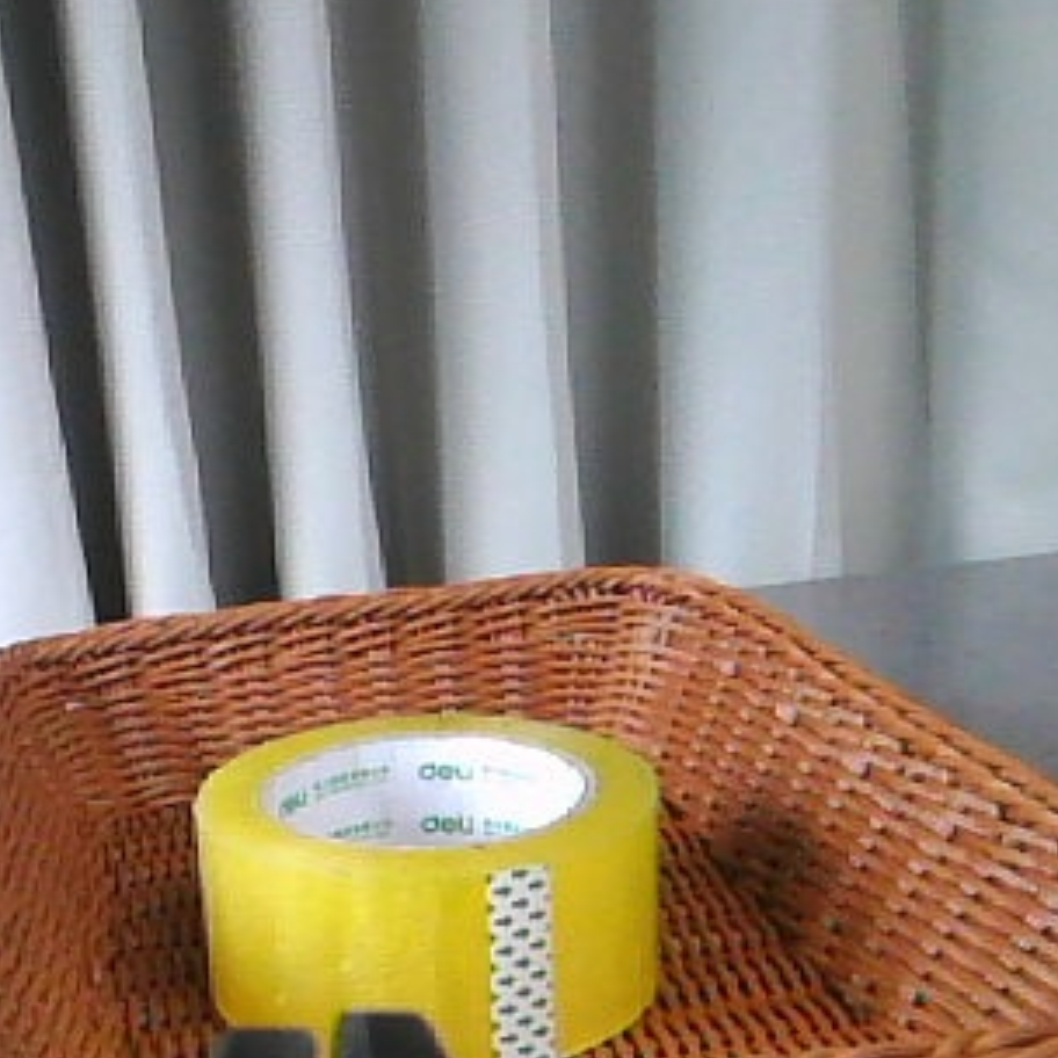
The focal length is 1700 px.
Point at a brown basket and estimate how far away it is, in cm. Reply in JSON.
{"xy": [951, 990], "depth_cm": 36.4}
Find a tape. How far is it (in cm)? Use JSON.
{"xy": [457, 868], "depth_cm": 35.9}
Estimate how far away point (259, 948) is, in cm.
38.1
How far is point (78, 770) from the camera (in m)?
0.540
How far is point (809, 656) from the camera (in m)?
0.468
